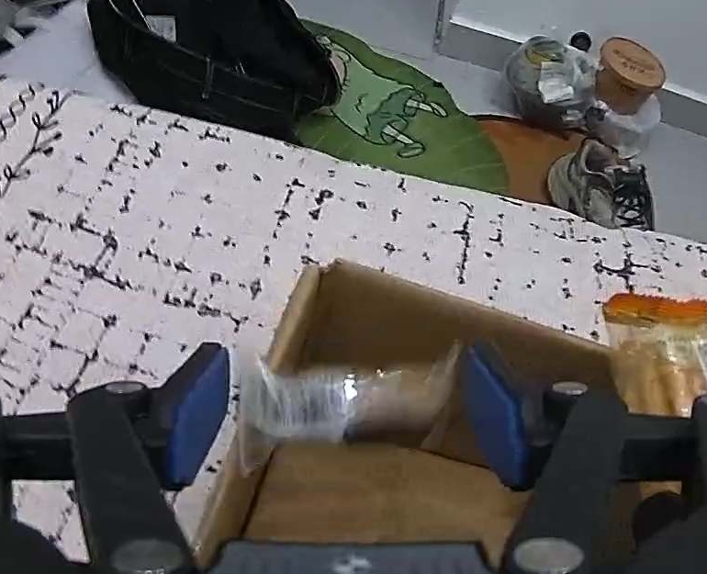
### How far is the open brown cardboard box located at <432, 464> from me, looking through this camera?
290 mm

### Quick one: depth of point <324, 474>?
278 mm

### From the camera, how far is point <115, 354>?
299 mm

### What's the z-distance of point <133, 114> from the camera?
383 mm

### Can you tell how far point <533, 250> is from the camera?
374 mm

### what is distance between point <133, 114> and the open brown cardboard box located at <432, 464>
260 mm

